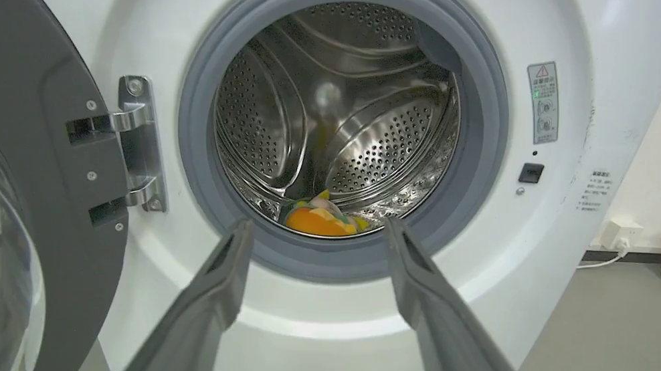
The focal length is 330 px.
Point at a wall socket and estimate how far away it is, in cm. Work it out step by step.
Pixel: (621, 229)
Opposite edges: (612, 249), (629, 220)
Size in the image = sqrt((629 - 612)^2 + (249 - 220)^2) = 34 px
True size ≈ 10.7 cm
Distance = focal length * true size / size in the image = 330 * 10.7 / 34 = 103.9 cm
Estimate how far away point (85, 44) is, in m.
0.27
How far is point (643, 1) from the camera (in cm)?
26.0
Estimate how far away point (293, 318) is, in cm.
44.4
